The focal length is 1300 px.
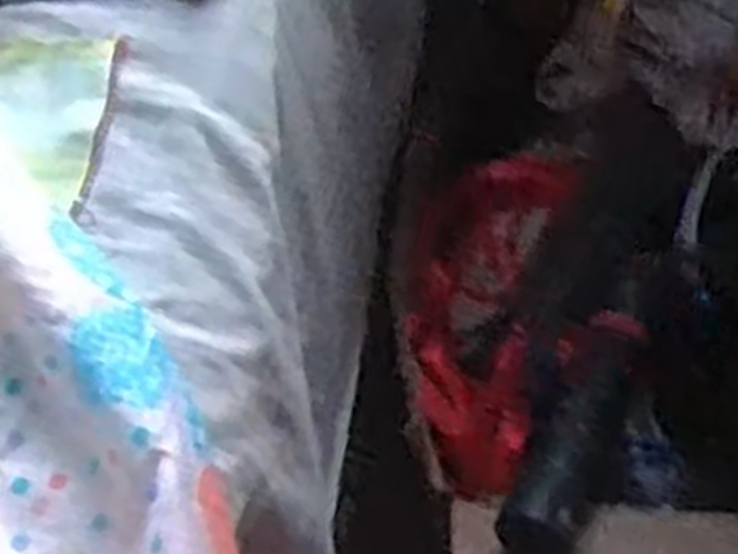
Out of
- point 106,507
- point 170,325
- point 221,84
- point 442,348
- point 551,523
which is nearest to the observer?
point 106,507

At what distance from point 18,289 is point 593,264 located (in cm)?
47.1

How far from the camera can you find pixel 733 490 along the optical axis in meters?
0.784

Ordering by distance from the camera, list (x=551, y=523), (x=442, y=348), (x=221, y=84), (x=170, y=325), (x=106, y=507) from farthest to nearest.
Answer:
(x=442, y=348), (x=551, y=523), (x=221, y=84), (x=170, y=325), (x=106, y=507)

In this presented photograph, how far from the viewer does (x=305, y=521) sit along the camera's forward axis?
1.828 ft

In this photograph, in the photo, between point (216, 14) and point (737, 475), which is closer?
point (216, 14)

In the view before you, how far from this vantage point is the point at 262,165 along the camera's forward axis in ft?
1.761

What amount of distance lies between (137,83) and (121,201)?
2.26 inches

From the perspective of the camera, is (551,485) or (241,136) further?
(551,485)

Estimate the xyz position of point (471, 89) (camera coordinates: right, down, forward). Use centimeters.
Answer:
(6.9, -12.5, 86.4)

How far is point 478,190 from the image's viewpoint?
862mm

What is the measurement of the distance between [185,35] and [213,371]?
0.151m

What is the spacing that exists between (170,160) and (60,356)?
0.099 meters

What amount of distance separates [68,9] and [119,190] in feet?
0.344

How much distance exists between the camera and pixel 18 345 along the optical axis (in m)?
0.464

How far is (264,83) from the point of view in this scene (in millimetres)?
547

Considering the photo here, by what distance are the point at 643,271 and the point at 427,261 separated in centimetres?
14.2

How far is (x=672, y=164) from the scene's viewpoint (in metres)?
0.850

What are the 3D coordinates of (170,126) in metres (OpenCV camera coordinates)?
(-0.078, -0.060, 0.520)

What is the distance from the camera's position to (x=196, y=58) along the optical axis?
21.28 inches

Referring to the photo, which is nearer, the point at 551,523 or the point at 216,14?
the point at 216,14

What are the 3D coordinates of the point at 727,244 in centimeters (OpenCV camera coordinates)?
(23.2, -2.0, 82.9)

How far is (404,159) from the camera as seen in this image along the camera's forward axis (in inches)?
33.56
